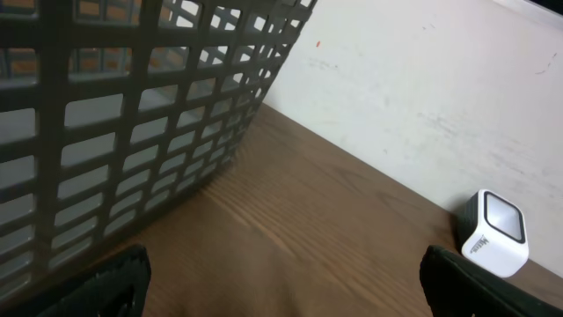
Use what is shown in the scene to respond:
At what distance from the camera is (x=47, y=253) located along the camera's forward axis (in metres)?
0.16

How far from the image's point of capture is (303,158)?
1.715ft

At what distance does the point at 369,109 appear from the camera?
57.8cm

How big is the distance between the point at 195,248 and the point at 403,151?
461mm

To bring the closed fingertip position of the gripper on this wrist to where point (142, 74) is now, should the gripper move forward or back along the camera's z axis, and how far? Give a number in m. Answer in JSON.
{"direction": "forward", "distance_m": 0.040}

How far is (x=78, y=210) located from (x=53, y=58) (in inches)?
3.92

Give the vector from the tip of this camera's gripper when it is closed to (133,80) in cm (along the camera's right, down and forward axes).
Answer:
(-6.9, -7.0, 3.7)

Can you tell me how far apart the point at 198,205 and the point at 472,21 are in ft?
1.69

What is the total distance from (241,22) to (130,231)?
199 mm

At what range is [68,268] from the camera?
0.650 ft

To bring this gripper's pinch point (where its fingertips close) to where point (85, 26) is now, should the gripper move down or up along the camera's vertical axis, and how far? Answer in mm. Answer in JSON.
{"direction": "up", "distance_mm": 80}

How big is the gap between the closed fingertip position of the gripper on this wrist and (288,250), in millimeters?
247

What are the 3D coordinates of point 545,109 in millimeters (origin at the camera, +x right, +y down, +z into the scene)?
(441, -83, 475)

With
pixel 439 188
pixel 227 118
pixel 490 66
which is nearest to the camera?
pixel 227 118

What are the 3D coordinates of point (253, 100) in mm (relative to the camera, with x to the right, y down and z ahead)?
(-30, -58, 286)

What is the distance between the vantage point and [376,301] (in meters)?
0.32

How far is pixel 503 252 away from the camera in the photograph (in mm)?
446

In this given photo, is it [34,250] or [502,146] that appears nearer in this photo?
[34,250]

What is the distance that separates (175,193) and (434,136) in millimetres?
490

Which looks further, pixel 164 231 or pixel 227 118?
pixel 164 231

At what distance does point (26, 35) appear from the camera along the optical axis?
0.279 feet

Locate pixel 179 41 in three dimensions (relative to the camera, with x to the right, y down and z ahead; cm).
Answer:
(-5.2, -5.8, 14.1)

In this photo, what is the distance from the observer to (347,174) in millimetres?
544

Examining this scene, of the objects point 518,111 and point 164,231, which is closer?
point 164,231

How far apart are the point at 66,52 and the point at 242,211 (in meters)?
0.27

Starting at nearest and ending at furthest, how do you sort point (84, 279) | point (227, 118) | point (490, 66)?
point (84, 279)
point (227, 118)
point (490, 66)

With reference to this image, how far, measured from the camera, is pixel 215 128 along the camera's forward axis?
0.24 metres
